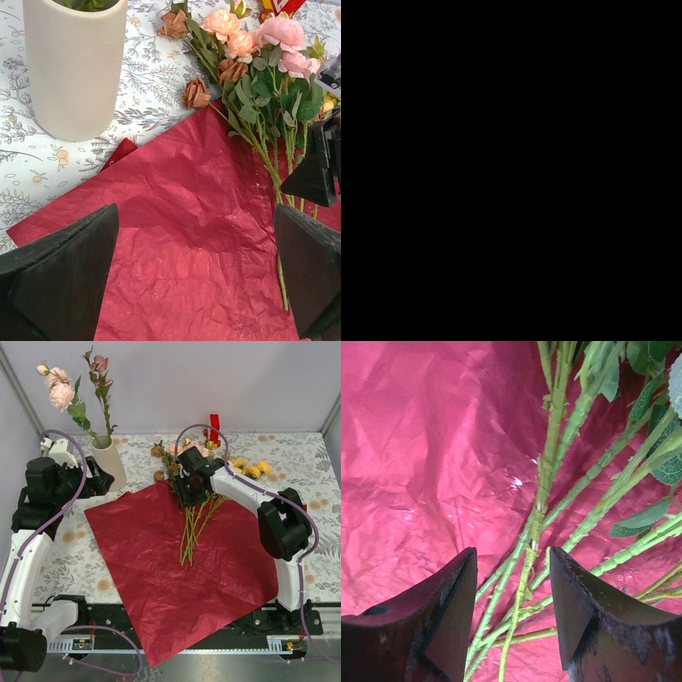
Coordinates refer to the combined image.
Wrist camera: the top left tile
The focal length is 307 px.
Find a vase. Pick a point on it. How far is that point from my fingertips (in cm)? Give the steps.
Where the fingertips would meet: at (196, 212), depth ≈ 14.9 cm
Vase: at (74, 72), depth ≈ 26.4 cm
Ahead = object depth - fingertip depth = 26.4 - 14.9 = 11.5 cm
Right of the fingertips ≈ -10.7 cm
Down from the fingertips ≈ -10.7 cm
Straight-line distance = √(ahead² + right² + down²) = √(11.5² + (-10.7)² + (-10.7)²) = 19.0 cm
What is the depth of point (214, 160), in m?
0.462
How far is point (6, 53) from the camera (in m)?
0.395
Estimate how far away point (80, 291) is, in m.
0.101
